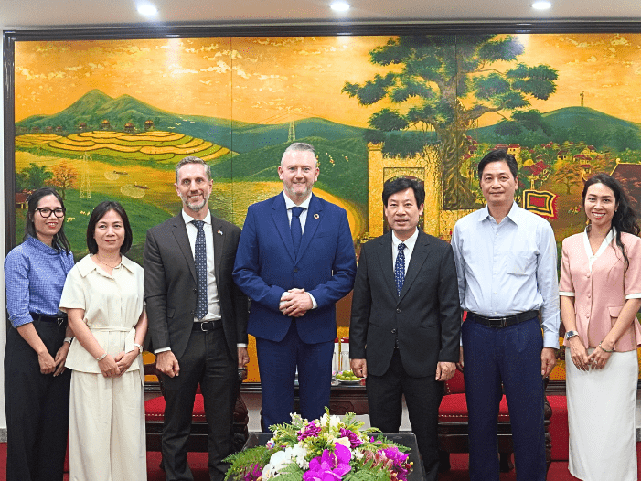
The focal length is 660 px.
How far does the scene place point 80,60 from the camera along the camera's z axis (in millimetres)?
5464

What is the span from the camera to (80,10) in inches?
201

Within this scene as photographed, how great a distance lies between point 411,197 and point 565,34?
101 inches

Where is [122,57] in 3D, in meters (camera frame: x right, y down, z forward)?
(-1.57, -1.47, 5.42)

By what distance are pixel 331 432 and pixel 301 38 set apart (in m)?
3.76

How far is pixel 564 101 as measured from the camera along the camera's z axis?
16.6 ft

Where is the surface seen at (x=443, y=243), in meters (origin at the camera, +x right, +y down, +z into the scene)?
(0.67, 0.02, 3.56)

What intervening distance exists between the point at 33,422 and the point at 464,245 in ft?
8.36

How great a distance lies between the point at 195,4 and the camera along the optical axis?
493 cm

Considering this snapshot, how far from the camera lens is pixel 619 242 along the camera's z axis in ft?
10.9

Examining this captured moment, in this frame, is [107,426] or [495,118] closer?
[107,426]

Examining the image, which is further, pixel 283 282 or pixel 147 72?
pixel 147 72

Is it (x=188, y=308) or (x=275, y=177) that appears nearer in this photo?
(x=188, y=308)

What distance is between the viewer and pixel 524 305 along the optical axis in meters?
3.41

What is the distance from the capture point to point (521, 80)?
5096 millimetres

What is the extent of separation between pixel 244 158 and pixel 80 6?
5.29ft

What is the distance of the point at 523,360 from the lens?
3.41 m

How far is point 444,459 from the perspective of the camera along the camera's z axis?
4.42 meters

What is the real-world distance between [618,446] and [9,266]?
3.36 m

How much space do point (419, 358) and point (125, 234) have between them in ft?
5.66

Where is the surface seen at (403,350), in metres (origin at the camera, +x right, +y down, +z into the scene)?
(0.44, 0.59, 3.49)
